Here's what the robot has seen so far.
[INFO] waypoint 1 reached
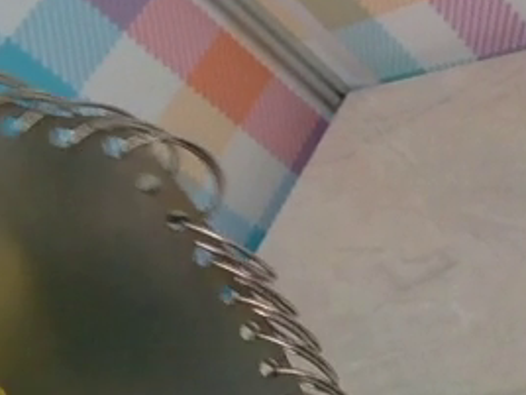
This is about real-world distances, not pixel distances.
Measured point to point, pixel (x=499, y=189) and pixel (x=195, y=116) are 0.42 meters apart.
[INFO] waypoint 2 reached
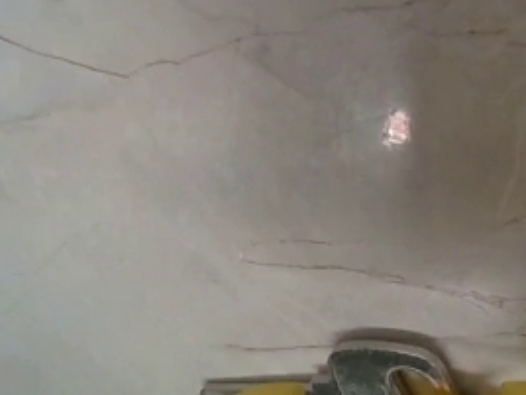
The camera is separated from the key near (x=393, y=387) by 0.11 meters.
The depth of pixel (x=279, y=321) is 0.12 meters.
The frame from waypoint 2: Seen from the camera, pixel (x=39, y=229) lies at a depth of 0.14 meters.
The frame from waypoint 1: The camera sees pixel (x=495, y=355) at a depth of 0.52 meters.
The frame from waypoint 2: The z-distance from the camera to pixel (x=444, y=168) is 0.09 meters.
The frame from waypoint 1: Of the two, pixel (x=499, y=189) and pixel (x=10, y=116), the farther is pixel (x=499, y=189).
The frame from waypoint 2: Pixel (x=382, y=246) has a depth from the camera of 0.10 meters.
